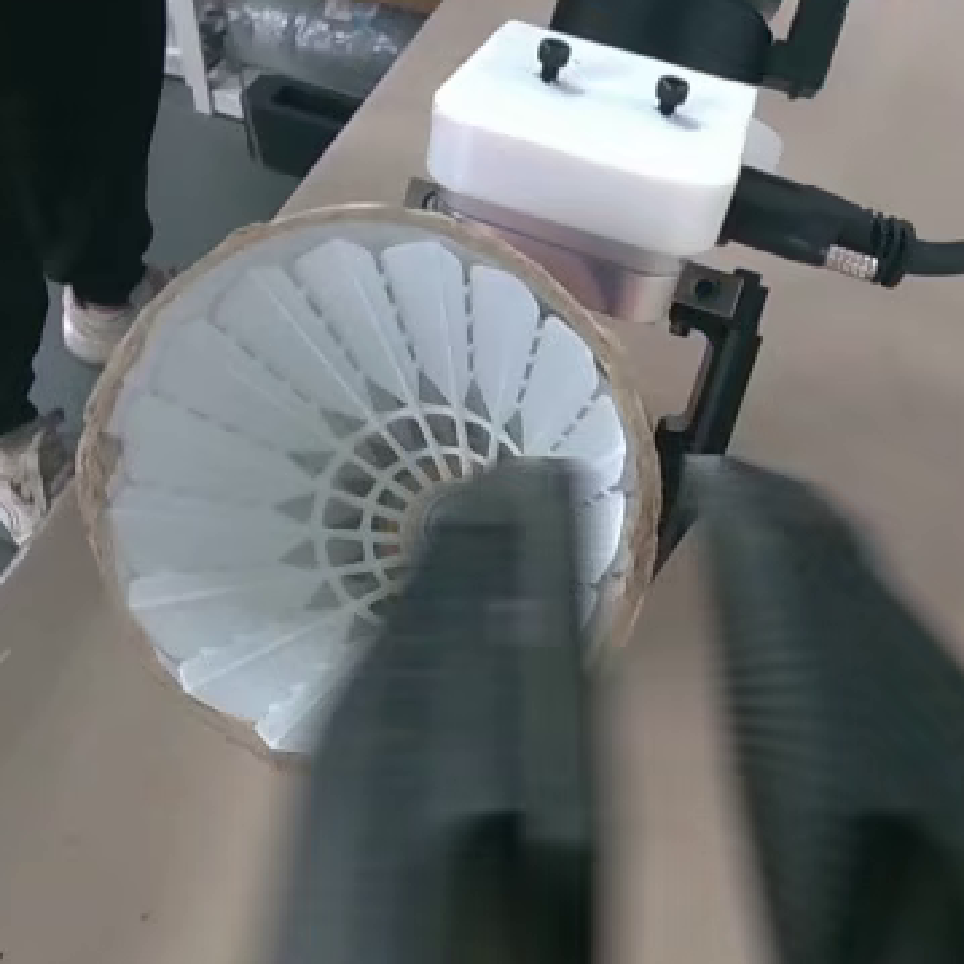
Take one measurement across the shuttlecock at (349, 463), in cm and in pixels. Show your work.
True span: about 7.1 cm
Edges: (97, 554), (615, 368)
Apparent span = sqrt((615 - 97)^2 + (554 - 368)^2) = 550 px
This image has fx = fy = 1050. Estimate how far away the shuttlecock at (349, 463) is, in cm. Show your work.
Depth = focal length * true span / apparent span = 1050 * 7.1 / 550 = 13.6 cm
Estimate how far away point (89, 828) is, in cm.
22.4
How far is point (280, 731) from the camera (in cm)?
13.8
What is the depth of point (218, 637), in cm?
14.3
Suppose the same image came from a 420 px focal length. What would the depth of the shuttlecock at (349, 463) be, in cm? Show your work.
Depth = focal length * true span / apparent span = 420 * 7.1 / 550 = 5.4 cm
